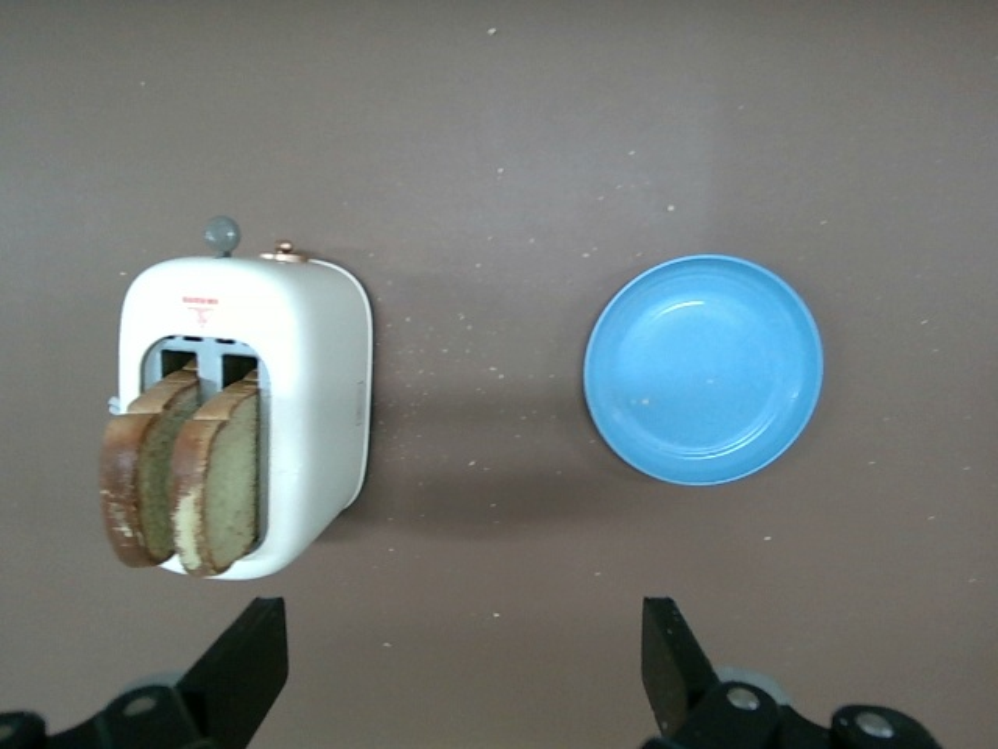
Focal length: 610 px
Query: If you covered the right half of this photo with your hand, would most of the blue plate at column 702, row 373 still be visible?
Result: No.
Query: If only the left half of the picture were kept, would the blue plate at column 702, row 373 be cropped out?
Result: Yes.
